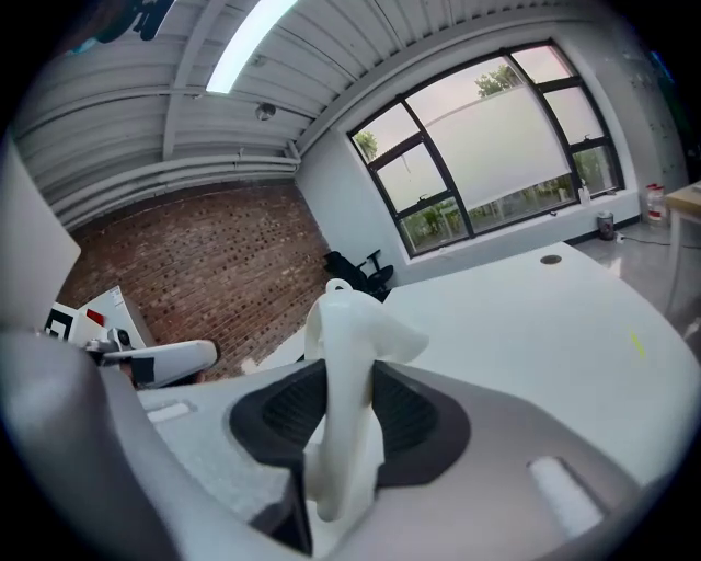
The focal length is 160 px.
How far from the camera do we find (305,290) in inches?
88.33

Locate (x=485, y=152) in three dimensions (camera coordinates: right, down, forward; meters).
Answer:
(1.580, -1.516, 1.356)

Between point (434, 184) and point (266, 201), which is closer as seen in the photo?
point (434, 184)

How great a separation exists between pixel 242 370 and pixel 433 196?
3053 mm

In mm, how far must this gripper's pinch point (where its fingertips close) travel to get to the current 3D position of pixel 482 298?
373

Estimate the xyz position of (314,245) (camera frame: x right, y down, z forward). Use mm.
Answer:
(-617, -535, 2563)

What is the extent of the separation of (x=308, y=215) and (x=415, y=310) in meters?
2.624

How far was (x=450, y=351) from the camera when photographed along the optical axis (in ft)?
0.838

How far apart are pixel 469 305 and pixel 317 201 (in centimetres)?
272.8

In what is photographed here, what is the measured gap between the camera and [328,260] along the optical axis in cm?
239.9

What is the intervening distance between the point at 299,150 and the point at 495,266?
2.922 metres

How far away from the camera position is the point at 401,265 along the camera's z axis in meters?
2.305

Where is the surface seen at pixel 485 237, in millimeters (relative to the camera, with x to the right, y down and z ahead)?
(1613, -516, 1666)

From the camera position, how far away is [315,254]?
2541 millimetres

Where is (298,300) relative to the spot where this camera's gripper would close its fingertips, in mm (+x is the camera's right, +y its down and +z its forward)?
(-727, 231, 2017)

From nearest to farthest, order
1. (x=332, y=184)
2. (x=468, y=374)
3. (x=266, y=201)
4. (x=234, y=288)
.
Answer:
1. (x=468, y=374)
2. (x=234, y=288)
3. (x=266, y=201)
4. (x=332, y=184)

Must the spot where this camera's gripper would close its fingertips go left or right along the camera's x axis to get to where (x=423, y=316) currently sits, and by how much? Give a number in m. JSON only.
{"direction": "right", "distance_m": 0.181}

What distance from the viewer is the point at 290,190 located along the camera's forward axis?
2.430 m

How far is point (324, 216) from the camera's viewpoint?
101.82 inches

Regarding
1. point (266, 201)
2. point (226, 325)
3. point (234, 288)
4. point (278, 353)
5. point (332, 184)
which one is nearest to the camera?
point (226, 325)

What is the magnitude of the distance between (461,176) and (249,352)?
3.196 meters

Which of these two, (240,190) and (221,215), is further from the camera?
(240,190)

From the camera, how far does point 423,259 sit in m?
2.144

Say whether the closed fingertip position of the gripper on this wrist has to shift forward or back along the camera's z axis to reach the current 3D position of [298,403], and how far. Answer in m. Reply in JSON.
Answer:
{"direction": "back", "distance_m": 0.032}

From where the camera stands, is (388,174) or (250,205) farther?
(388,174)

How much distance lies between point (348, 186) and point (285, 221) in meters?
1.055

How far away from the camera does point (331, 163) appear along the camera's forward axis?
2.154 metres
